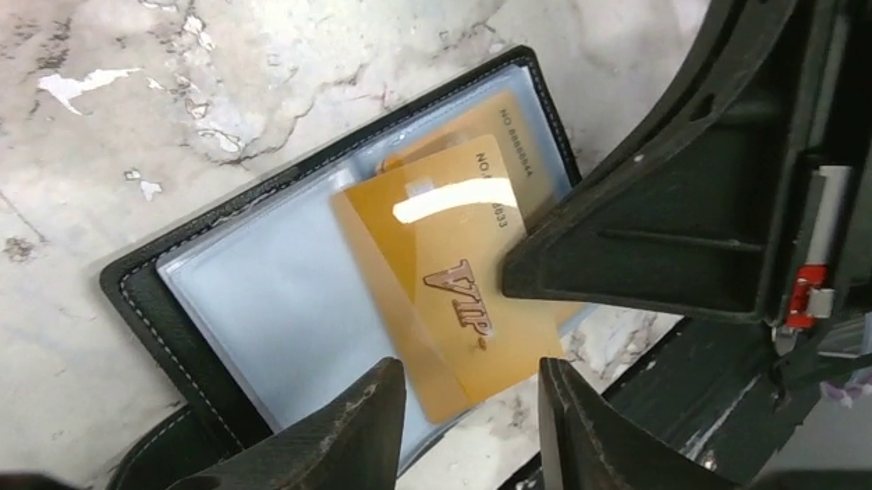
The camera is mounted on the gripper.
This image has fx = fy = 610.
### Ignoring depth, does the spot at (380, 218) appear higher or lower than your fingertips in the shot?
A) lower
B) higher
B

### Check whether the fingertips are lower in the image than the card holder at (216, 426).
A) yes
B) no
B

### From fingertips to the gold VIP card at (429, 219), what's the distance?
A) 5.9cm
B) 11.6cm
A

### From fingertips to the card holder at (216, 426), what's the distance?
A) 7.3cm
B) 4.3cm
A

